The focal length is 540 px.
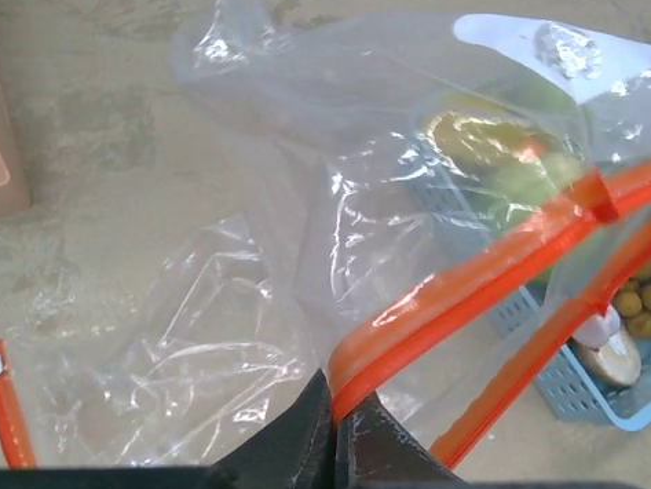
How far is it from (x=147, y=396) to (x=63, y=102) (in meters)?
0.258

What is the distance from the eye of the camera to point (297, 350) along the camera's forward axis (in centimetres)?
42.4

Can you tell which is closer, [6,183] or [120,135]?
[6,183]

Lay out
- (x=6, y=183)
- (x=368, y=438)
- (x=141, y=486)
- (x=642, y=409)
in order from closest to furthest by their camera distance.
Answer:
(x=141, y=486)
(x=368, y=438)
(x=642, y=409)
(x=6, y=183)

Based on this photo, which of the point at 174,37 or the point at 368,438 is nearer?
the point at 368,438

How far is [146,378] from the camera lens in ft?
1.321

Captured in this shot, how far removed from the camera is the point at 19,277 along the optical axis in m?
0.418

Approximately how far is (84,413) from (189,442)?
76mm

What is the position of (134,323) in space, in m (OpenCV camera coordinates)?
(-0.145, 0.060, 0.417)

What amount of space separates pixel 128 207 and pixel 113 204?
0.46 inches

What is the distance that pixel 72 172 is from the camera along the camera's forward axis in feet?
1.489

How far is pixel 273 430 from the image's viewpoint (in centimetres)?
9.3

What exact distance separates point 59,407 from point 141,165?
199 mm

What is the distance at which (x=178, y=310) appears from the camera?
424 millimetres

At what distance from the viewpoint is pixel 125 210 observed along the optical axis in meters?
0.448

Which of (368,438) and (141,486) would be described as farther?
(368,438)

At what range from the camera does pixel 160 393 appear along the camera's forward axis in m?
0.400

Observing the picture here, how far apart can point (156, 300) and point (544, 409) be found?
0.331 metres

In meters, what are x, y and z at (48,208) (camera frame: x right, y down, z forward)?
(-0.216, -0.027, 0.440)

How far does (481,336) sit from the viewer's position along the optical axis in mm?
432

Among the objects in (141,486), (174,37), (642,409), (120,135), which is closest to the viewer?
(141,486)

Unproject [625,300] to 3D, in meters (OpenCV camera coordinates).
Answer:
(0.252, 0.047, 0.426)

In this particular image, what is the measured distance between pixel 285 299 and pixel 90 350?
14.9 centimetres
